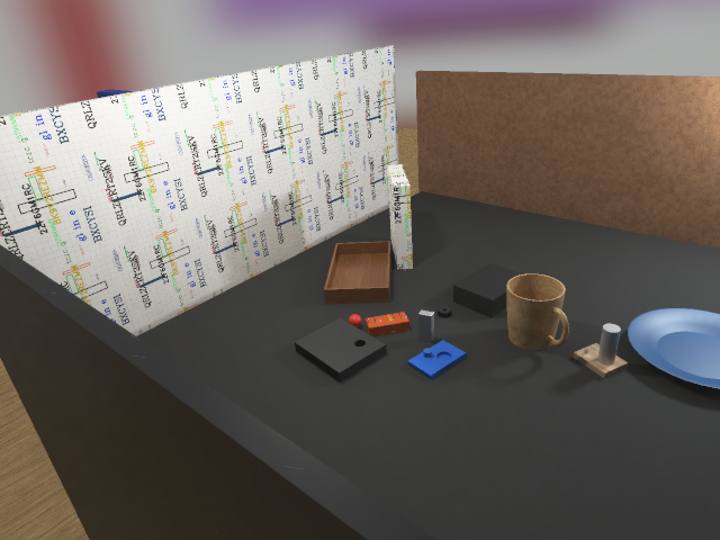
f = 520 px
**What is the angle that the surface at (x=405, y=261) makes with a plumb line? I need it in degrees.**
around 0 degrees

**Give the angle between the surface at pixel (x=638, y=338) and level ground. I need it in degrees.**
around 24 degrees

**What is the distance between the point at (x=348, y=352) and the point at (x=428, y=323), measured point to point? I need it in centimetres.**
around 15.4 cm

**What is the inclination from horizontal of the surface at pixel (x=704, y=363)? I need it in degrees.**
around 0 degrees

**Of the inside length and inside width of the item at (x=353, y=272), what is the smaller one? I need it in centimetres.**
around 12.6 cm

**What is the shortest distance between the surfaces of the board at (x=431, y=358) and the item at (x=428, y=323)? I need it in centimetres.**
around 1.6 cm

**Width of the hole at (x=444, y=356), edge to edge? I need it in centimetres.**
around 2.6 cm

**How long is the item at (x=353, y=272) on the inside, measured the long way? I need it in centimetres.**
around 22.4 cm

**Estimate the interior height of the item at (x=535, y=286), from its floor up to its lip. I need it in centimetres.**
around 10.2 cm

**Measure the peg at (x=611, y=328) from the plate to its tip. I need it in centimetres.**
around 6.4 cm

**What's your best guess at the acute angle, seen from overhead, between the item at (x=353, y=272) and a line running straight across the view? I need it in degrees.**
around 86 degrees

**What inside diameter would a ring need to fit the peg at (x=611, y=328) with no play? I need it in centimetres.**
around 2.6 cm

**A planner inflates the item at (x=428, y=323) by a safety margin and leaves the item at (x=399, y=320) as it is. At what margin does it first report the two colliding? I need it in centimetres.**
around 3.0 cm

